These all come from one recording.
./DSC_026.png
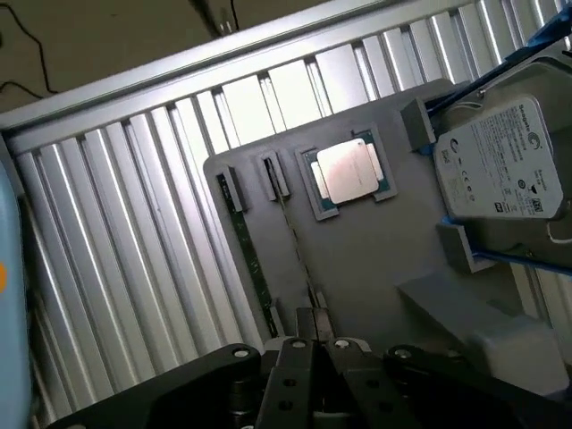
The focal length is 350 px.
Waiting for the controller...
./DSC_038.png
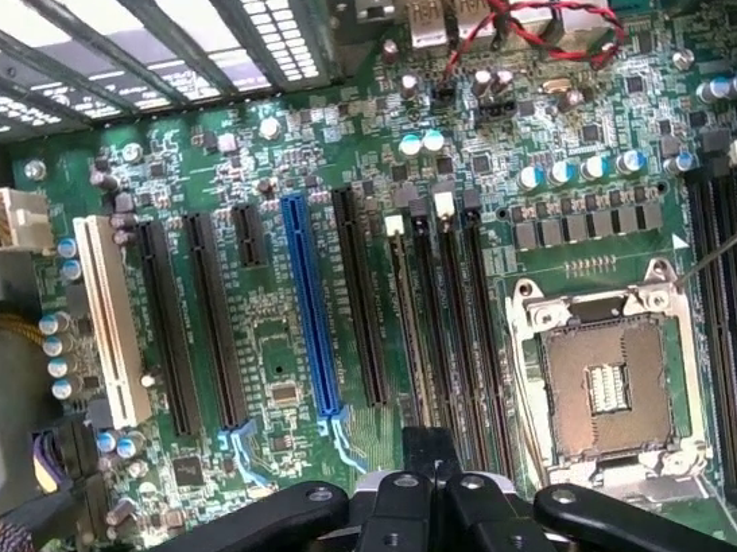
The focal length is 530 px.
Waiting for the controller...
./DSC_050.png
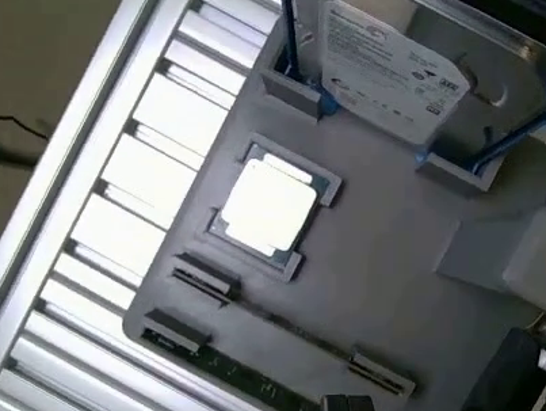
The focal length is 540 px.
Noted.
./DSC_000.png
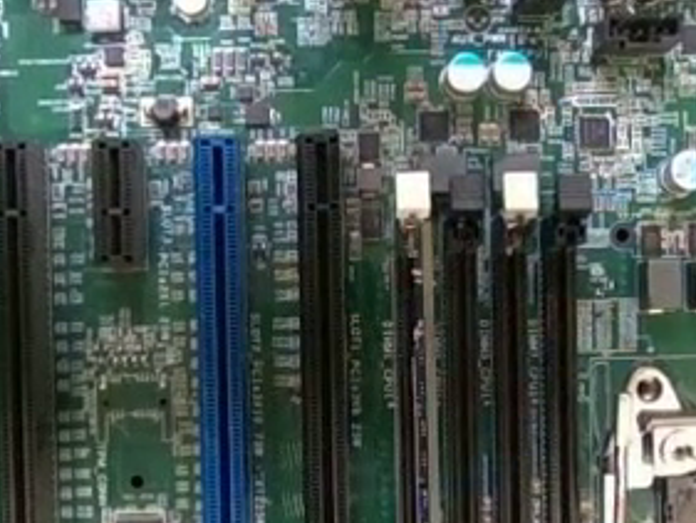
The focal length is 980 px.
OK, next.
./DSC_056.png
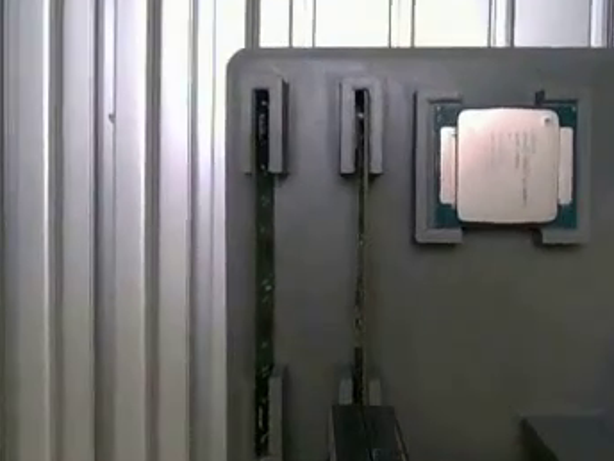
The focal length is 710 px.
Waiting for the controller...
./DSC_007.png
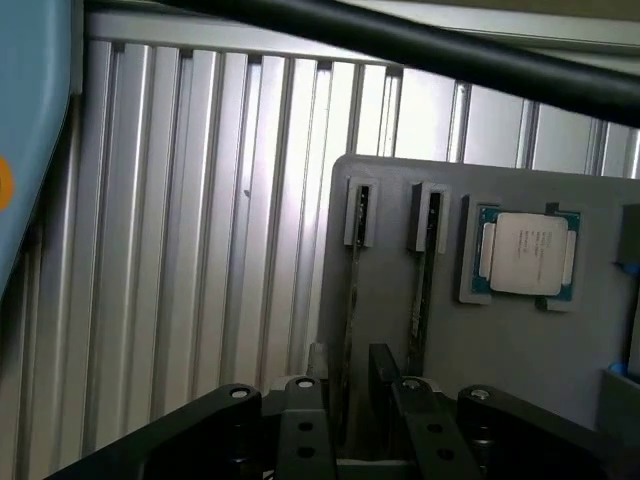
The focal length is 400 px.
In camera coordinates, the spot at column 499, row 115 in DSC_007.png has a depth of 22.2 centimeters.
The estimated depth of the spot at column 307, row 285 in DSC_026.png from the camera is 27.9 centimeters.
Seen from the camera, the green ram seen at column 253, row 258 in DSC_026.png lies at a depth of 27.1 centimeters.
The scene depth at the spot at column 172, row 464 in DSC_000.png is 20.2 centimeters.
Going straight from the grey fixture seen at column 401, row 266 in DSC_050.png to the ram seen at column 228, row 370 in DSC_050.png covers 11.1 centimeters.
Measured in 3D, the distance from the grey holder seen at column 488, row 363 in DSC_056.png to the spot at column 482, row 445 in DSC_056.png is 3.3 centimeters.
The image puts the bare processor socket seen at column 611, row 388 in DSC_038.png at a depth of 21.7 centimeters.
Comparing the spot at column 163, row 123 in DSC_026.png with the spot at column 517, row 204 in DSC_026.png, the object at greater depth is the spot at column 163, row 123 in DSC_026.png.
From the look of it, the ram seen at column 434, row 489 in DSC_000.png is 19.0 centimeters from the camera.
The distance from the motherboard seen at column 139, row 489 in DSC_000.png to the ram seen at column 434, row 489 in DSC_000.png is 6.2 centimeters.
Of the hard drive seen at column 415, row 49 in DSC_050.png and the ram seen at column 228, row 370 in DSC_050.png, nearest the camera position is the hard drive.
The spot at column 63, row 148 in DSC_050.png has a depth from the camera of 32.3 centimeters.
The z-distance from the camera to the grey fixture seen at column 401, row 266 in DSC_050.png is 29.2 centimeters.
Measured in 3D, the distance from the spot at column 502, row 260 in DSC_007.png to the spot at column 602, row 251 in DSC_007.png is 6.3 centimeters.
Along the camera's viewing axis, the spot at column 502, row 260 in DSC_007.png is 20.4 centimeters out.
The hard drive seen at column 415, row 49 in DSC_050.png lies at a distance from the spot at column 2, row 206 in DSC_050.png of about 122.0 centimeters.
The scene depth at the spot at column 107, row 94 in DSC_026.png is 28.5 centimeters.
